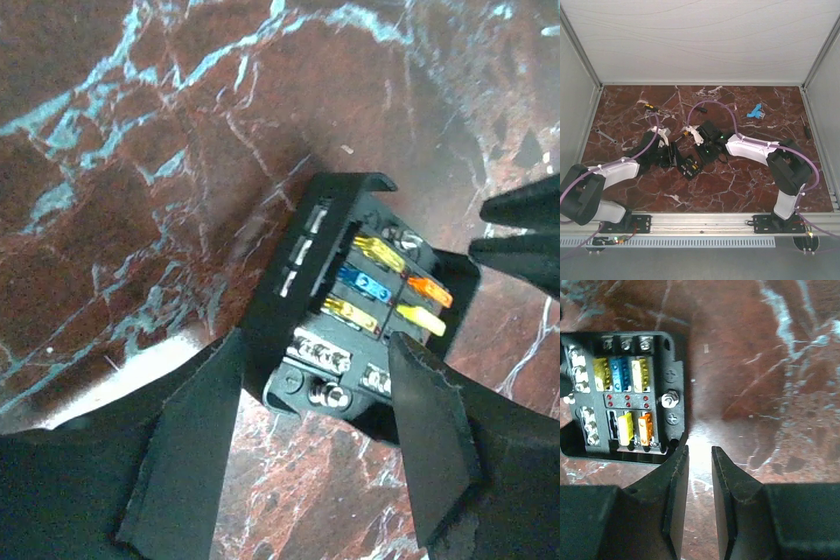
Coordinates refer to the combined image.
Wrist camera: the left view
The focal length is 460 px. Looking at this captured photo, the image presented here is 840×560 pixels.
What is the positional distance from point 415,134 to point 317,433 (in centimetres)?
14.3

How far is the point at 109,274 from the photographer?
5.72 inches

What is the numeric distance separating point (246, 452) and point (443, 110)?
0.177 m

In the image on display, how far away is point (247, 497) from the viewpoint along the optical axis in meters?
0.191

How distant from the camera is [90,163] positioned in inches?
5.37

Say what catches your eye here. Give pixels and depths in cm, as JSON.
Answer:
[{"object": "fuse box", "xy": [357, 292], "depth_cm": 16.7}]

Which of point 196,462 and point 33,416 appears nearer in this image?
point 196,462

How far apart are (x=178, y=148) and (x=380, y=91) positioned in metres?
0.091

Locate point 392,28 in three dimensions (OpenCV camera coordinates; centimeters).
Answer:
(4.7, -10.4, 18.5)

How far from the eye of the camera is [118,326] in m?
0.150

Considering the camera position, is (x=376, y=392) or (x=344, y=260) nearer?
(x=344, y=260)

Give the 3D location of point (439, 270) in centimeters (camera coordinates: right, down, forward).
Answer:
(7.1, -0.4, 19.9)

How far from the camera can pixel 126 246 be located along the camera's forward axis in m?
0.146

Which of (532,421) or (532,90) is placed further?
(532,90)

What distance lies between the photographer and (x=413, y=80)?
0.642ft

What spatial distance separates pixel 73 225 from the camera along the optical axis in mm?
137

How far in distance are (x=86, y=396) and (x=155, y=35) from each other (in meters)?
0.113

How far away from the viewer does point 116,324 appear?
14.9 centimetres
